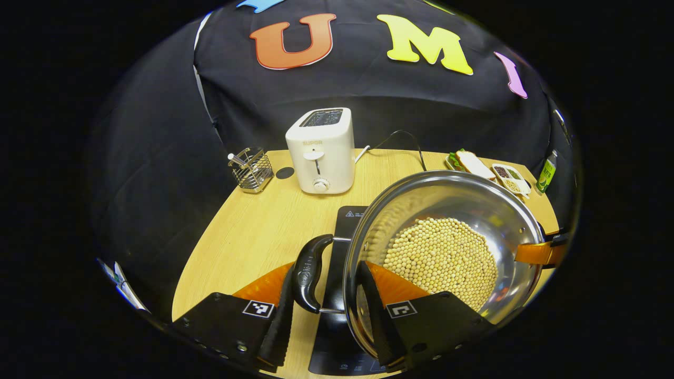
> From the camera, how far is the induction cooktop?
approximately 207 millimetres
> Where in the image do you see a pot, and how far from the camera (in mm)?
(447, 237), 182 millimetres
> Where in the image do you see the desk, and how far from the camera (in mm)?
(253, 231), 288 millimetres
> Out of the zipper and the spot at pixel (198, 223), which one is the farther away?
can't see any zipper
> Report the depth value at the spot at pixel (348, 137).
approximately 286 millimetres
